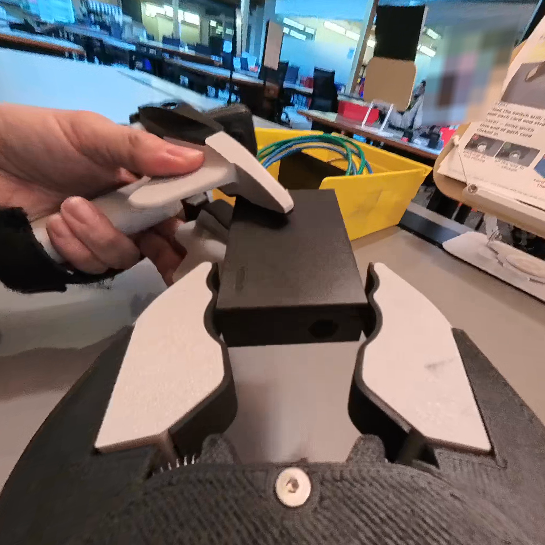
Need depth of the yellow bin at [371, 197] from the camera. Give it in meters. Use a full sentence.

The yellow bin at [371, 197] lies at roughly 0.376 meters from the camera.

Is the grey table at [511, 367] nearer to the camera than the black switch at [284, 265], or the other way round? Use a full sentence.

Between the black switch at [284, 265] and the grey table at [511, 367], the one closer to the camera is the black switch.

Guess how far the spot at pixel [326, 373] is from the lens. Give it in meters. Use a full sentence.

The camera is separated from the spot at pixel [326, 373] by 0.219 meters.

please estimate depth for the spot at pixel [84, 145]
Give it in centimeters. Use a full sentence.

From where the picture was taken, the spot at pixel [84, 145] is about 15.4 centimeters away.

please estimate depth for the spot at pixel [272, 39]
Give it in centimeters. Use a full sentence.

Relative to the camera, the spot at pixel [272, 39] sits at a depth of 271.2 centimeters.

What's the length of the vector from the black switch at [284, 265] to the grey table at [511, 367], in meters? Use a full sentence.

The direct distance between the black switch at [284, 265] and the grey table at [511, 367] works out to 0.274 meters.

